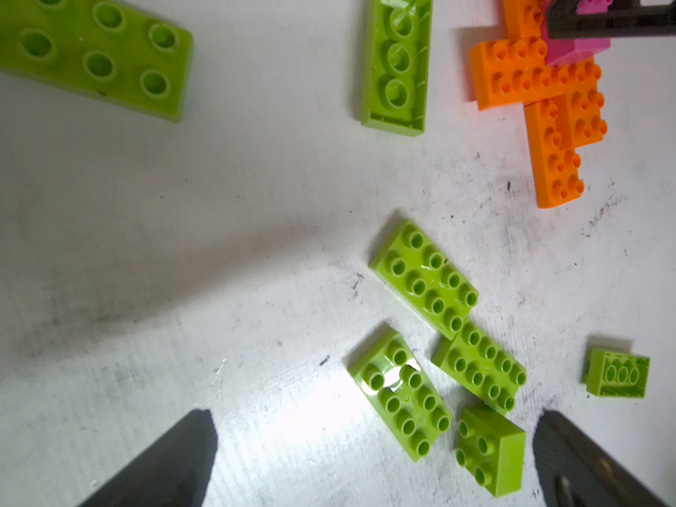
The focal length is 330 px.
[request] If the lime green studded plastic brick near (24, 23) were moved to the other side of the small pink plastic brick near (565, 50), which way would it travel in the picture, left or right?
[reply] right
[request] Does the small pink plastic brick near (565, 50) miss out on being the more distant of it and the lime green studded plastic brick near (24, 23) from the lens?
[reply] no
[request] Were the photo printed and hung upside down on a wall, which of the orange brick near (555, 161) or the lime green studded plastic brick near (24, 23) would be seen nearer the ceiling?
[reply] the orange brick
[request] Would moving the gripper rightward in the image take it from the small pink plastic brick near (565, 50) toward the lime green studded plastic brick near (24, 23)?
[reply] no
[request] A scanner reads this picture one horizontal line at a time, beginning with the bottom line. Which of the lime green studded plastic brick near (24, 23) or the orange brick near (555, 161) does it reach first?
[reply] the orange brick
